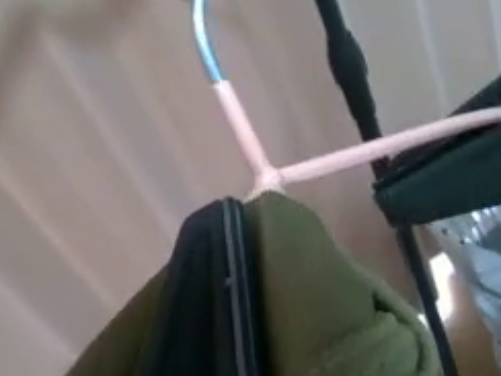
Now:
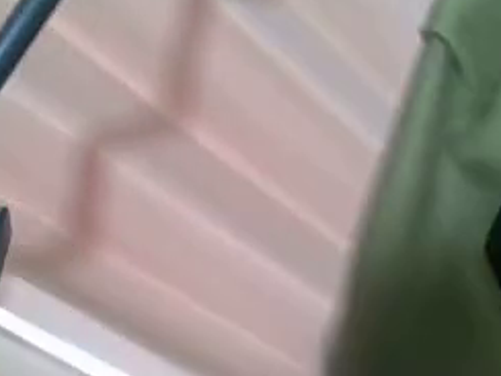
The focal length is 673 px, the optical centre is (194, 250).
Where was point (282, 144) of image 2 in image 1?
[72, 194]
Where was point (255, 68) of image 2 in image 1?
[65, 113]
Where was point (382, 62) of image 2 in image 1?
[190, 141]
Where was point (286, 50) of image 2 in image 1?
[101, 105]
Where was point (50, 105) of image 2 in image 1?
out of view
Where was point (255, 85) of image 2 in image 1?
[61, 129]
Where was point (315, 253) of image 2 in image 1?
[77, 309]
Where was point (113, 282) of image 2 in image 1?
out of view
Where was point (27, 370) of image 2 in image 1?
out of view
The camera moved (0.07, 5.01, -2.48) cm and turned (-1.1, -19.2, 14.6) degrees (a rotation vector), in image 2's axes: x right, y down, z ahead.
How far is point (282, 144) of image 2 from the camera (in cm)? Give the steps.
Match in image 1: (72, 194)
Lens distortion: small
Without the rotation = (72, 194) rotated by (1.1, 19.2, -14.6) degrees = (285, 185)
Parallax in y = 185 − 144 = 41 px
Pixels from centre = 185 − 250 = -65 px
Depth = (focal length × move down − pixels from centre × move ahead) / parallax = (673 × 5.01 − (-65) × (-2.48)) / 41 = (3371.73 − 161.2) / 41 = 3210.53 / 41 = 78.3 cm
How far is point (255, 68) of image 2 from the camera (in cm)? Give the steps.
Match in image 1: (65, 113)
Lens distortion: small
Without the rotation = (65, 113) rotated by (1.1, 19.2, -14.6) degrees = (258, 110)
Parallax in y = 110 − 68 = 42 px
Pixels from centre = 110 − 250 = -140 px
Depth = (focal length × move down − pixels from centre × move ahead) / parallax = (673 × 5.01 − (-140) × (-2.48)) / 42 = (3371.73 − 347.2) / 42 = 3024.53 / 42 = 72.0 cm
